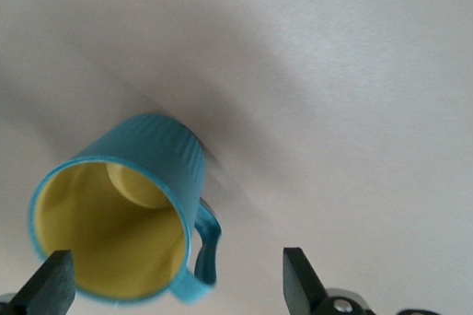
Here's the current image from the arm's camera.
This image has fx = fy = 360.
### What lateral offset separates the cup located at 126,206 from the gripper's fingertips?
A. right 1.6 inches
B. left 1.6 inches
B

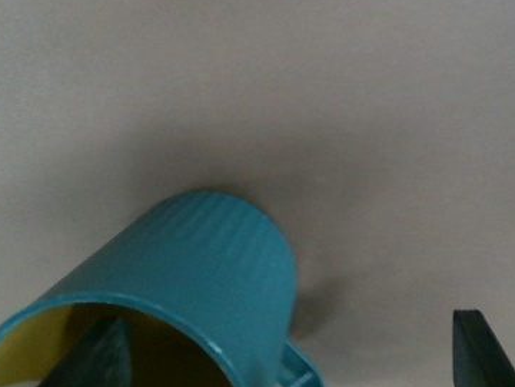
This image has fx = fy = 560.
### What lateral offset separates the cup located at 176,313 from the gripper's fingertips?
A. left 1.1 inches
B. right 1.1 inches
A

